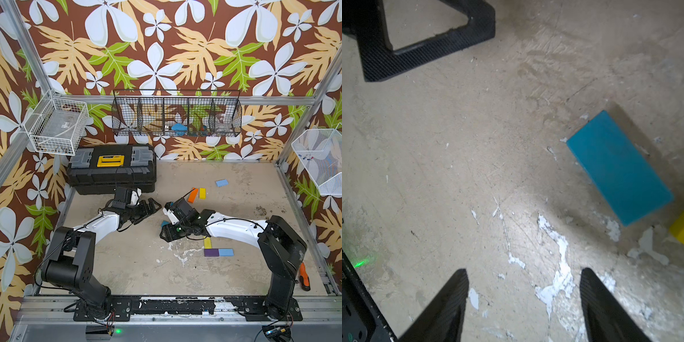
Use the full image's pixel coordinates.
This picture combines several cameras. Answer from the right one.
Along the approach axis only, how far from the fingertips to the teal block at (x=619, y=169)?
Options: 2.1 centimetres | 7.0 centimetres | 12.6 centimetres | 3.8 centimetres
3.8 centimetres

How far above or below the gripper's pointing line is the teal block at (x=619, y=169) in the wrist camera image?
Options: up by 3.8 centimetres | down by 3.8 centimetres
up by 3.8 centimetres

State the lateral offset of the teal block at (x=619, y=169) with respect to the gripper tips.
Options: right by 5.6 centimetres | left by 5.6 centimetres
right by 5.6 centimetres

